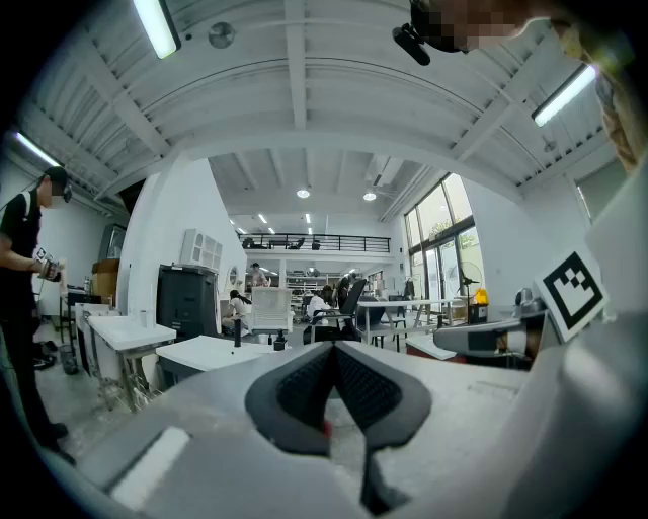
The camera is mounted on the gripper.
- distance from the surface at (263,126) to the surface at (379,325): 8.2 ft
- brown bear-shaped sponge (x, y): not in the image
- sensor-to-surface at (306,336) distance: 4.2 ft
